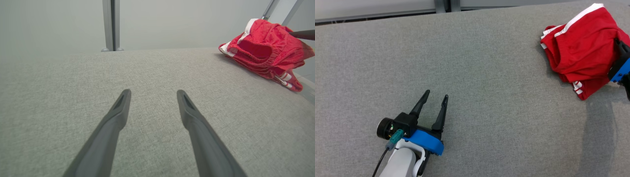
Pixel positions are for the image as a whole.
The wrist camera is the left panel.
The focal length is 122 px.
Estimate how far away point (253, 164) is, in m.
0.126
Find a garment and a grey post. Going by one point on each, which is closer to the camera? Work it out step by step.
Garment: at (260, 49), depth ≈ 27.2 cm
Grey post: at (109, 24), depth ≈ 53.3 cm
Compare the depths: 27.2 < 53.3
Closer to the camera: garment
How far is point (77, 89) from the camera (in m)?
0.172
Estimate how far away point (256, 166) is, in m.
0.124
